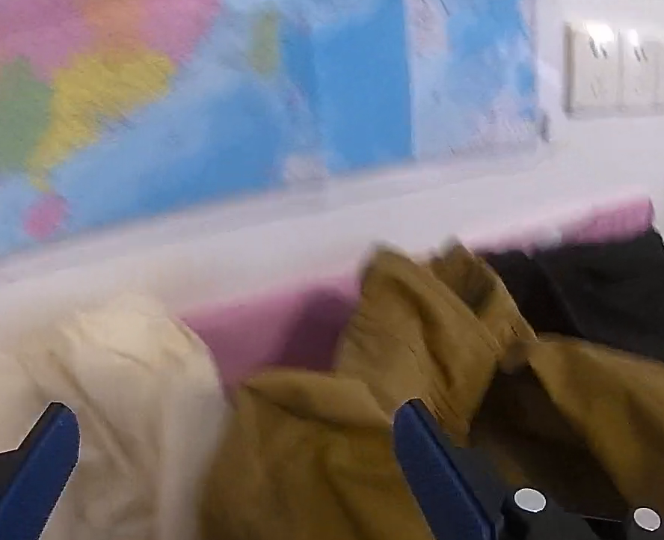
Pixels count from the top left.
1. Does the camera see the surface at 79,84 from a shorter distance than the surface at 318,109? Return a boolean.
True
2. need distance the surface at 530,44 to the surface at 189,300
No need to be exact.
Approx. 374 mm.
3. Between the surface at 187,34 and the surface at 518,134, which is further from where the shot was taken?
The surface at 518,134.
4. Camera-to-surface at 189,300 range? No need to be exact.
Approx. 333 mm.
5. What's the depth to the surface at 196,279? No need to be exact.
Approx. 328 mm.
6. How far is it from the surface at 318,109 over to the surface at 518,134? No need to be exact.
Approx. 204 mm.
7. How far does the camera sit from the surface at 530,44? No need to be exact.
Approx. 360 mm.
